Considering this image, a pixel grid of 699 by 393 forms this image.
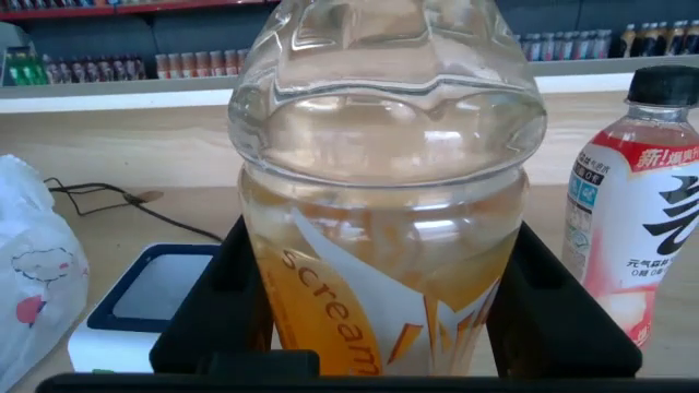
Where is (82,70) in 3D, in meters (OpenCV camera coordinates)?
(-1.336, -0.644, 1.765)

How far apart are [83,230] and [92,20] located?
1899 millimetres

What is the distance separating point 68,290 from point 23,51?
2194 mm

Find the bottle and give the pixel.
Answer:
(381,218)

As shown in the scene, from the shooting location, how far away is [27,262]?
309 mm

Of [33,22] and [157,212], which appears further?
[33,22]

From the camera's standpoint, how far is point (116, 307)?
0.743 ft

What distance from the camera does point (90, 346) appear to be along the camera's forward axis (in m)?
0.202

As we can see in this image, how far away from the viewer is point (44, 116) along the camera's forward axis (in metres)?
0.532

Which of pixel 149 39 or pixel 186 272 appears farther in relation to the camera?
pixel 149 39

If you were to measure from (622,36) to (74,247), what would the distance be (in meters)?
2.099

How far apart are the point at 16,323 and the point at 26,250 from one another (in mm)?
84

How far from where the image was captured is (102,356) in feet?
0.657

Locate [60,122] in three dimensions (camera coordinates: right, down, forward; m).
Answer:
(-0.437, -0.116, 0.534)

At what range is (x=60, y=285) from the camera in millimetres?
315

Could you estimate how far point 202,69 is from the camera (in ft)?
5.970

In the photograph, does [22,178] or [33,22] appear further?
[33,22]

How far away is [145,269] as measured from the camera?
255 mm
